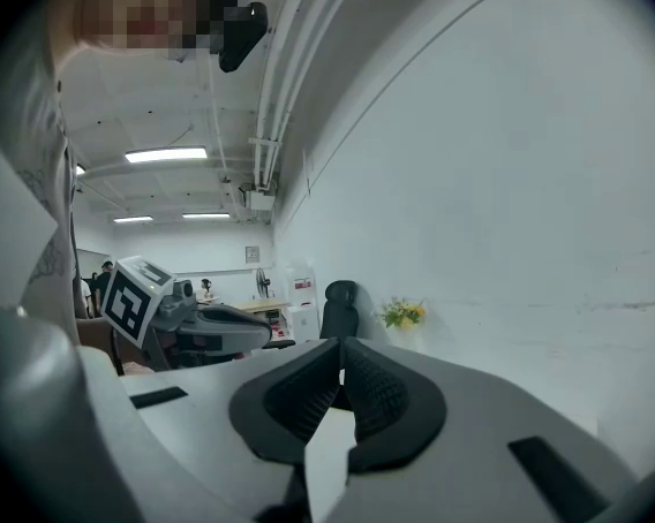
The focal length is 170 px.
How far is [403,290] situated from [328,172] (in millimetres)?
1146

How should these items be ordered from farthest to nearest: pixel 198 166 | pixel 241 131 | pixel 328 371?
pixel 198 166 → pixel 241 131 → pixel 328 371

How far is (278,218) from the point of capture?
13.315 ft

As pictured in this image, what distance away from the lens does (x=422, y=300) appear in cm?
62.3

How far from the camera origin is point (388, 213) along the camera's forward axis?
0.773 metres

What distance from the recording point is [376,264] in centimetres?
89.0

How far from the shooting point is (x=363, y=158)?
899 millimetres

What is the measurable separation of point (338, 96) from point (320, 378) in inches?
68.14

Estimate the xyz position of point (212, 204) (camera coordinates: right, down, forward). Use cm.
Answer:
(-325.1, -157.1, 437.8)

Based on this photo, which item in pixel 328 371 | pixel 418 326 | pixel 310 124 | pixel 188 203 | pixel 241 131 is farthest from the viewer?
pixel 188 203

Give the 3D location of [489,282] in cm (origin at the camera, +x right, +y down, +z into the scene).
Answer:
(46.3, 6.6, 38.2)

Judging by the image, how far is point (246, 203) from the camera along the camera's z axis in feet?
12.367

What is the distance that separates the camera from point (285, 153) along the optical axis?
291.8cm

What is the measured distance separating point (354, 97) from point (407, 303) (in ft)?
4.333

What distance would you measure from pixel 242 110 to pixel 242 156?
1.040m

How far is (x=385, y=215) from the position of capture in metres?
0.792

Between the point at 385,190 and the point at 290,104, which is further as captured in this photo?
the point at 290,104

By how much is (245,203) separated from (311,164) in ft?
9.028

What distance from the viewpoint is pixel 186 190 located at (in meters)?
3.544

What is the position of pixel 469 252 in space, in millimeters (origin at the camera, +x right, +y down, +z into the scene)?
(435, -24, 436)

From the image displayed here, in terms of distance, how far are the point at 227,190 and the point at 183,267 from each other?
2948 mm

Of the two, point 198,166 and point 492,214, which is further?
point 198,166

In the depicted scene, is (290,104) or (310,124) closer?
(290,104)
